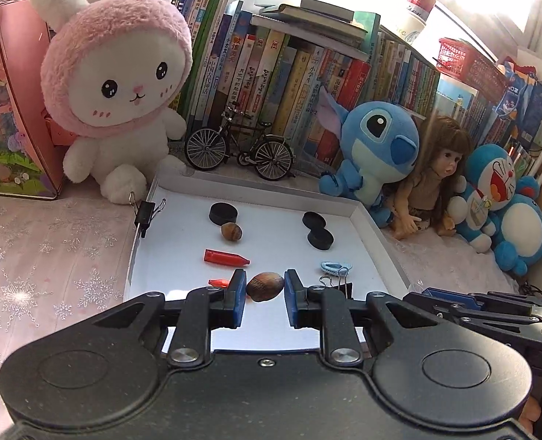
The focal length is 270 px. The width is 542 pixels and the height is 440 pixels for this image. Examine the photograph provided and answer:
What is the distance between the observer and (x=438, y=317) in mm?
74

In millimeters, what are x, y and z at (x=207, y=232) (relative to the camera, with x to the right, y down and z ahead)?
(-71, 14, 301)

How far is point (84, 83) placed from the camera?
0.17 metres

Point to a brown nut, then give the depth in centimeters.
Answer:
[265, 286], 14.8 centimeters

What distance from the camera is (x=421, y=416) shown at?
3.7 cm

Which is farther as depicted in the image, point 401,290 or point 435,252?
point 435,252

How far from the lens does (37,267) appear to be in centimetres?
18.4

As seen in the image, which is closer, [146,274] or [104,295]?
[104,295]

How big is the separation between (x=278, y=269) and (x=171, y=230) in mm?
123

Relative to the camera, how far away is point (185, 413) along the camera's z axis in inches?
1.64

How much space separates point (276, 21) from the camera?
32.7 cm

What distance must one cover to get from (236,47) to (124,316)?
15.62 inches

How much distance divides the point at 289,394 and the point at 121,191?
0.29 metres

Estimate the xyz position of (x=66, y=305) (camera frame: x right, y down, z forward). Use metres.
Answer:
(-0.173, 0.075, 0.176)

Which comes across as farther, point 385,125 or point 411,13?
point 411,13

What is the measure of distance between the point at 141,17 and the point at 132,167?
0.566ft

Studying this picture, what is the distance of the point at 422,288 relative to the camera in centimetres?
35.0

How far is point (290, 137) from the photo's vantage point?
0.48 meters

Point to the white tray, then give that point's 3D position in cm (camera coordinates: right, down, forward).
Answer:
(371, 221), at (14.6, 0.3, 38.1)
